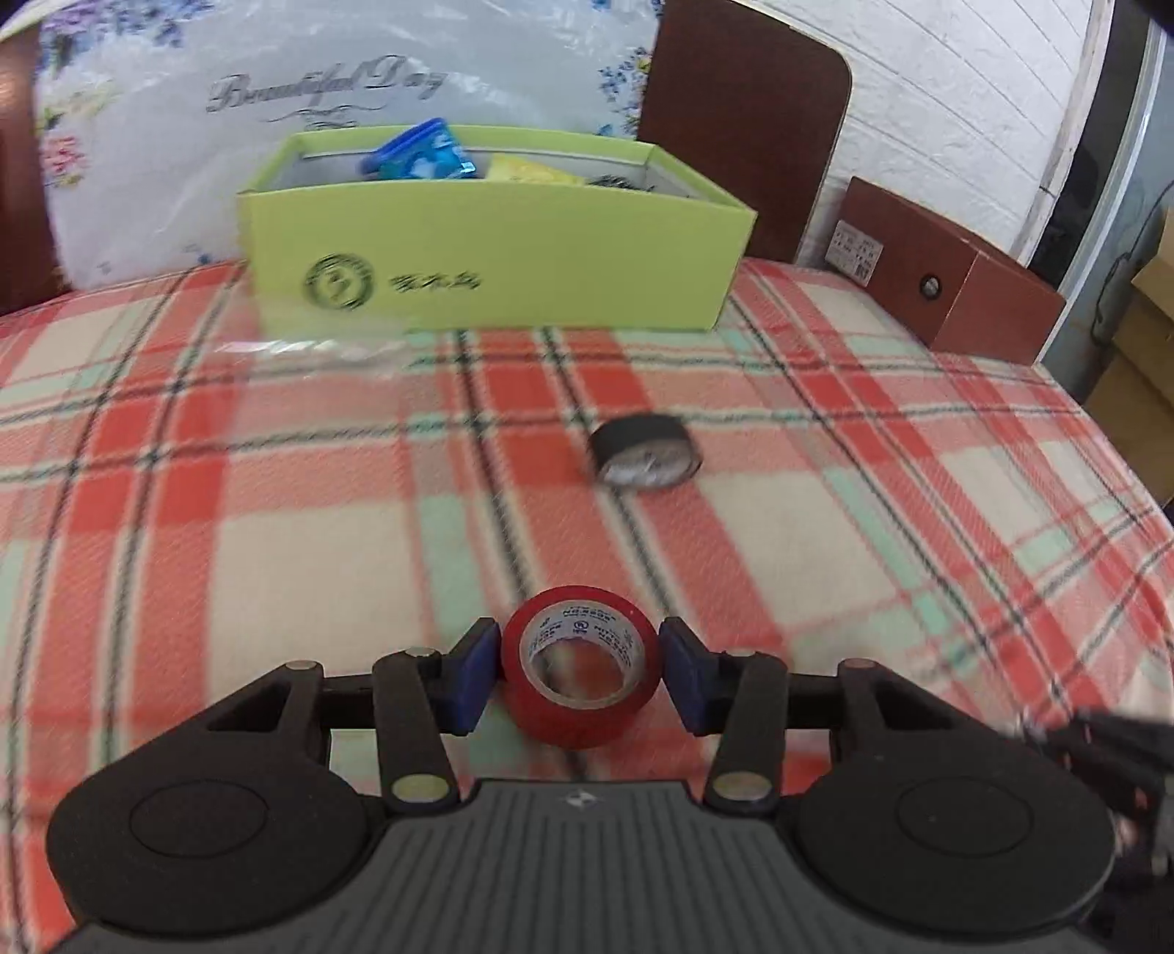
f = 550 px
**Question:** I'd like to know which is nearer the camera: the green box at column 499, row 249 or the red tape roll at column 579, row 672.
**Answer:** red tape roll

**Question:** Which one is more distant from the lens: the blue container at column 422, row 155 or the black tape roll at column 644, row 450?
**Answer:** blue container

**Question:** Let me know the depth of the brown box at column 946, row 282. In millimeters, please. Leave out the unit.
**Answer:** 380

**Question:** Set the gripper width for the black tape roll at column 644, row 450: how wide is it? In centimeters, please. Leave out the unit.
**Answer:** 4.4

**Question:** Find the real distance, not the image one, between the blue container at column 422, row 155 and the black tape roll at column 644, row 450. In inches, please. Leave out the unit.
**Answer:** 9.4

